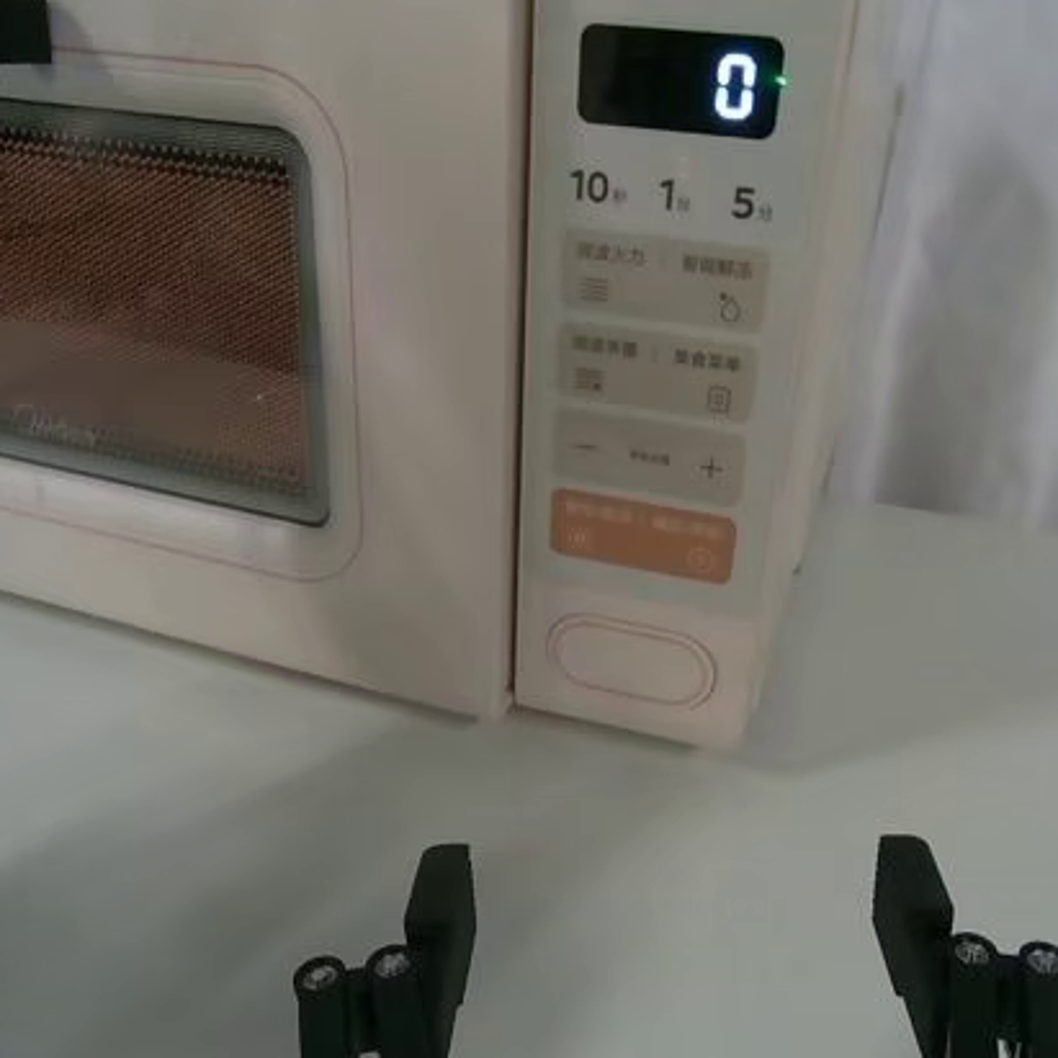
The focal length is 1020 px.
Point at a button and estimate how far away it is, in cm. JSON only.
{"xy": [634, 662], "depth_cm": 33.7}
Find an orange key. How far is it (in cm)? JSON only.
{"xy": [642, 536], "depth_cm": 31.5}
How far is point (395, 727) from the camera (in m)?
0.364
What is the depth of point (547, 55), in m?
0.263
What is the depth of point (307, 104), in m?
0.287
